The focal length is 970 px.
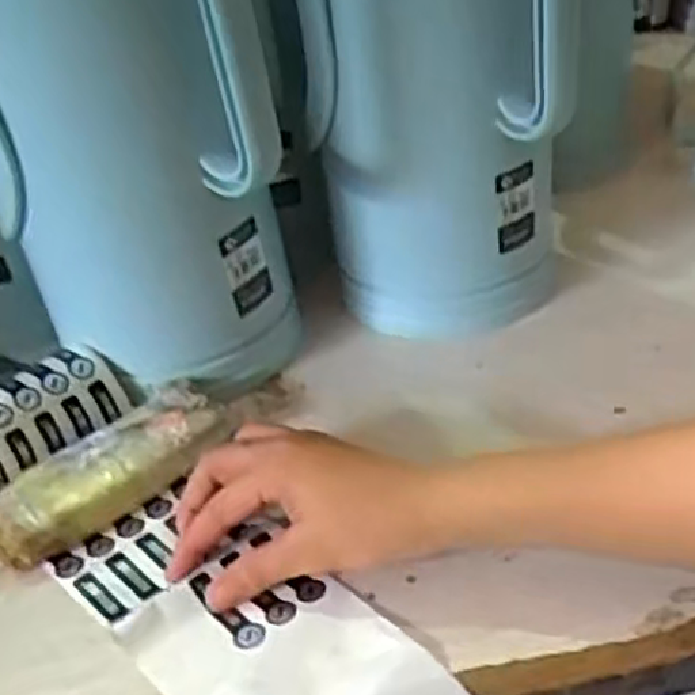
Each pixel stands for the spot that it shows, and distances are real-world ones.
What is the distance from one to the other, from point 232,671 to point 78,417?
0.20 metres

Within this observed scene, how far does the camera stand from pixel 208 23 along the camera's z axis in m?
0.48

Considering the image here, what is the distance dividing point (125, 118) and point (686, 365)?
35.5cm

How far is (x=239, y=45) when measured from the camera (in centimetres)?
50.4

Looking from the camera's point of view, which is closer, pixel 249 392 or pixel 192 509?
pixel 192 509

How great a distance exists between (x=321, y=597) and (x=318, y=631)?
0.066 ft

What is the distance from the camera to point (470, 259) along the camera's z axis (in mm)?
614

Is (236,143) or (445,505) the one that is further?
(236,143)

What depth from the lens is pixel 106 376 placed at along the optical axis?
590 mm

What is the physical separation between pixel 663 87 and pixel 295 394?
0.52 metres

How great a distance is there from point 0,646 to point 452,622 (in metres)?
0.22

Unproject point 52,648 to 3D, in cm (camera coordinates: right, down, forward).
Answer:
(-14.3, 14.6, 47.3)

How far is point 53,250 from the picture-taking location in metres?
0.57

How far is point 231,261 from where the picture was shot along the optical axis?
582mm

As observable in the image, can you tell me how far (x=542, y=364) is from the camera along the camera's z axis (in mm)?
600

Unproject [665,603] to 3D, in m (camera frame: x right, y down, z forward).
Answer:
(0.150, 0.121, 0.443)

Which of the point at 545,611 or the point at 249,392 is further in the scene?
the point at 249,392

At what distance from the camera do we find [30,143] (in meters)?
0.53

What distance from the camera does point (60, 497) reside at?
0.52 m

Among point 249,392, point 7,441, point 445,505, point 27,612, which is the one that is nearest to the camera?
point 445,505

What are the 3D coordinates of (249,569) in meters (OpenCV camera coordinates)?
(-0.048, 0.108, 0.470)

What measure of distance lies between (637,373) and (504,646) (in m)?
0.22

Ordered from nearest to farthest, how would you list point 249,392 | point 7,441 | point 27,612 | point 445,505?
point 445,505 < point 27,612 < point 7,441 < point 249,392
